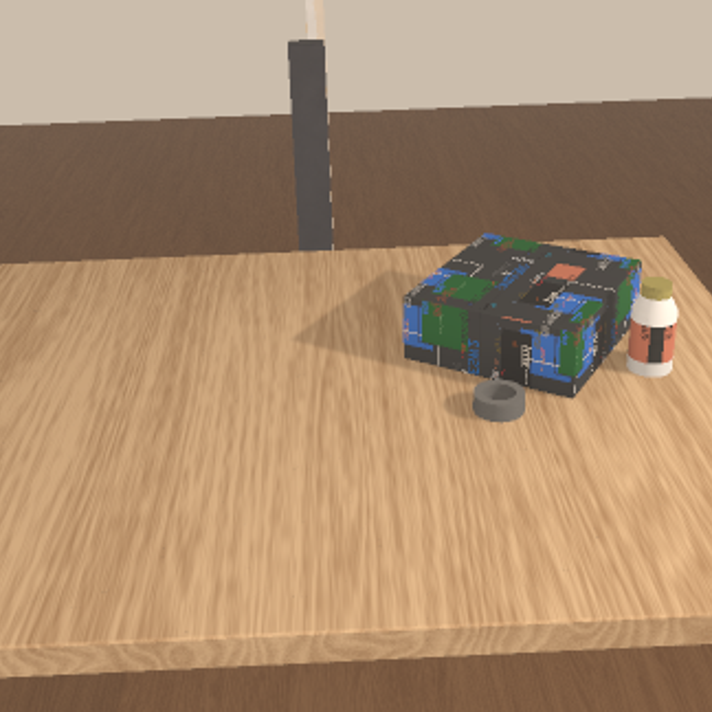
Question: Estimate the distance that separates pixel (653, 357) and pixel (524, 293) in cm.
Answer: about 14.4 centimetres

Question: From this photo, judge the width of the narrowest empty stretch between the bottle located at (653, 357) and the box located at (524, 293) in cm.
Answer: about 2.2 centimetres

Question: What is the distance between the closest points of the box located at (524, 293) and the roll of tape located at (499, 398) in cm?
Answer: about 2.6 centimetres

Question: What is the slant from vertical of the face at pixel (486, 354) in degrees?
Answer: about 0°

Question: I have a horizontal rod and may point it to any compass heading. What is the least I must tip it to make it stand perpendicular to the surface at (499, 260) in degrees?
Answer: about 90°

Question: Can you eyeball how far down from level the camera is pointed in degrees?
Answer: about 27°

